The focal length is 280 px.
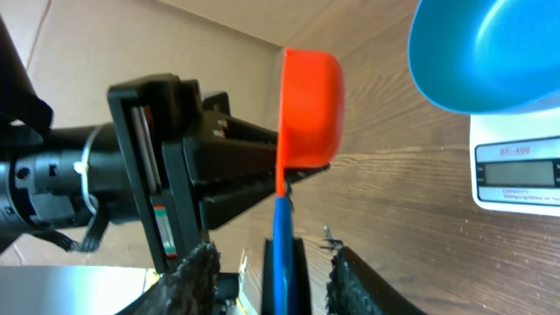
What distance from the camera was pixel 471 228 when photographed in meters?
0.293

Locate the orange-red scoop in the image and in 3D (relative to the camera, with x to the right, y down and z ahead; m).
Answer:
[305, 110], at (0.012, -0.020, 0.124)

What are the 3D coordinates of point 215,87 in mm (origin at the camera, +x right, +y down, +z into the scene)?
(-192, -211, 879)

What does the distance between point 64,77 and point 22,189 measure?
0.762 m

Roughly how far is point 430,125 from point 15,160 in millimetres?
394

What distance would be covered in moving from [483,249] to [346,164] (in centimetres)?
25.6

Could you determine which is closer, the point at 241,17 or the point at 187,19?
the point at 241,17

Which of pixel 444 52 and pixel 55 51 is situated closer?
pixel 444 52

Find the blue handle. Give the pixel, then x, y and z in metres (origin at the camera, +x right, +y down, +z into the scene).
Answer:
(282, 254), at (0.001, 0.028, 0.083)

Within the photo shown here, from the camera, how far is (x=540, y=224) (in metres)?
0.243

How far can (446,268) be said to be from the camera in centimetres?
31.1

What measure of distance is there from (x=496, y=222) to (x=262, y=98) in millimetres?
759

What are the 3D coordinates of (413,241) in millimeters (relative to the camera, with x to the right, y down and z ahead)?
(171, 108, 355)

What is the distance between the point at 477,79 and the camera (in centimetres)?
26.6

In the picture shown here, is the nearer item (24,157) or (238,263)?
(24,157)

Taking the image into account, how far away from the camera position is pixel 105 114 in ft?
2.502

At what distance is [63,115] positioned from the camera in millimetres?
725

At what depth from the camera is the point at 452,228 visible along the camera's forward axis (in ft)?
1.024

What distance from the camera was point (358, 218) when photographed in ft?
1.499
